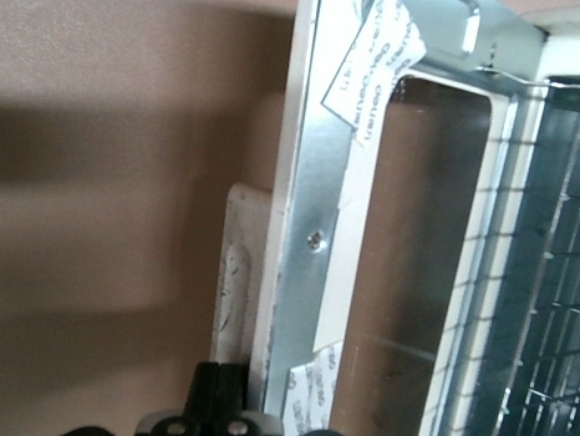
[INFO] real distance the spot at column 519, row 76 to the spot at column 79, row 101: 183 mm
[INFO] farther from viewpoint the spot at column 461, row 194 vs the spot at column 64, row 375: The spot at column 461, row 194
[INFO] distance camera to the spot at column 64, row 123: 170 mm
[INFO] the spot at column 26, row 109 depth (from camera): 163 mm
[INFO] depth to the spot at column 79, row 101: 171 mm
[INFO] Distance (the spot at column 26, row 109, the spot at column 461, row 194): 195 mm
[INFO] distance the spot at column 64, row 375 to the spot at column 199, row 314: 63 mm
